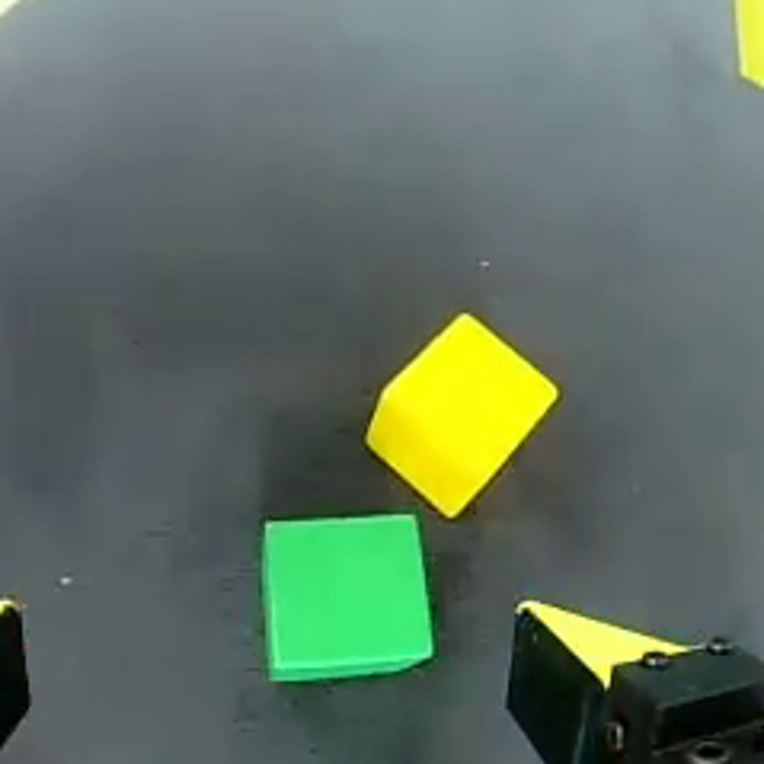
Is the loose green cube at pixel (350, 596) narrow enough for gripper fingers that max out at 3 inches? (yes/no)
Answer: Yes.
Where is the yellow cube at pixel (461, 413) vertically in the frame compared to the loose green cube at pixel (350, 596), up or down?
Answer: Up.
